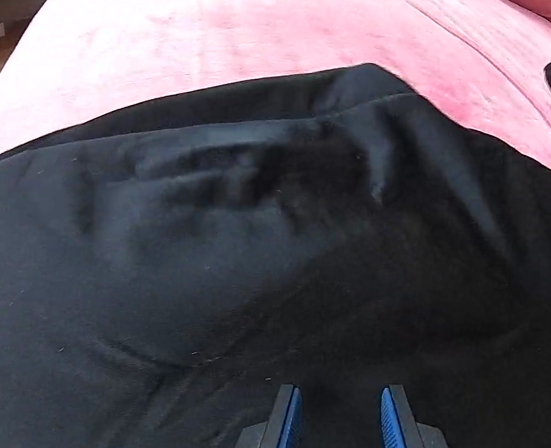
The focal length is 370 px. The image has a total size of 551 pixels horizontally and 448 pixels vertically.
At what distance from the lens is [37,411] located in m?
0.112

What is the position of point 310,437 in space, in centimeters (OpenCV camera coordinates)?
(1.2, 8.2, 12.8)

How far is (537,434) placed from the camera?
13.5 cm

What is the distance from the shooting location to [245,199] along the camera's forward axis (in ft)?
0.593

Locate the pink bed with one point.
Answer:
(251,3)

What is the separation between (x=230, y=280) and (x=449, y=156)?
0.538 ft

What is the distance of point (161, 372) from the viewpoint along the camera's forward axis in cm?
13.3

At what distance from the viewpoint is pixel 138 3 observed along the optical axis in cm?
31.2

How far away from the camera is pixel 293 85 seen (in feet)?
0.771

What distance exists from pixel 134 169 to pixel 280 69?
0.137 metres

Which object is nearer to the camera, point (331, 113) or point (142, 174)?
point (142, 174)

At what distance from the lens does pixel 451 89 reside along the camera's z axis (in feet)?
1.003

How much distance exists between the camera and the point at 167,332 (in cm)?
14.0

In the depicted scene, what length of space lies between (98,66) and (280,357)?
0.243 metres

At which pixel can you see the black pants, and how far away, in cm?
(240,259), 15.9 cm

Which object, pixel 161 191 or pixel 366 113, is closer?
pixel 161 191

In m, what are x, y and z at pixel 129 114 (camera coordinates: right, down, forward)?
(-0.083, -0.064, 0.195)

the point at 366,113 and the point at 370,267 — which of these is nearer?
the point at 370,267

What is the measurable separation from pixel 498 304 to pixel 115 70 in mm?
294
